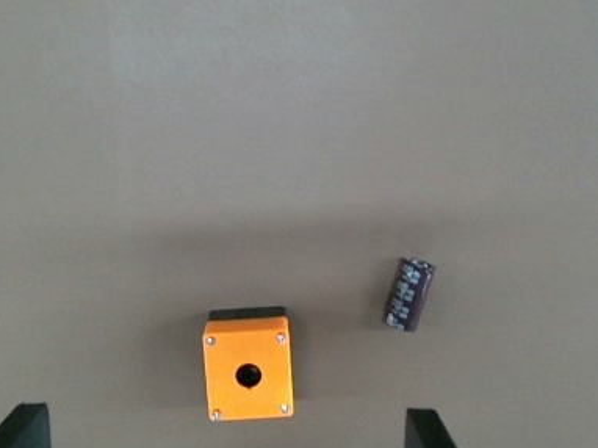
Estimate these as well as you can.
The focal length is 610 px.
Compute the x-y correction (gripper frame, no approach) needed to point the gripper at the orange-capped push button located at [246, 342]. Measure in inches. 0.3 inches left, then 3.7 inches down
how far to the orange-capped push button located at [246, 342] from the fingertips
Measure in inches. roughly 13.6 inches
